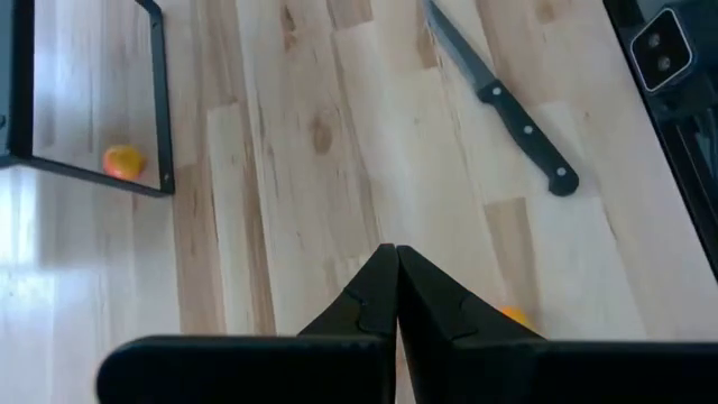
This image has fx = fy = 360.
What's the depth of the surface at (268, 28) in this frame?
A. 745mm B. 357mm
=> B.
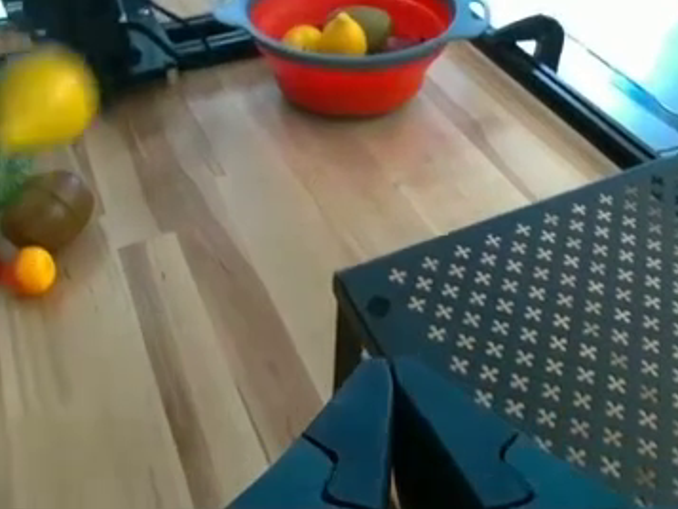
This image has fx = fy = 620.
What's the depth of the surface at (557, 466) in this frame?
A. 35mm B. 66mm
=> B.
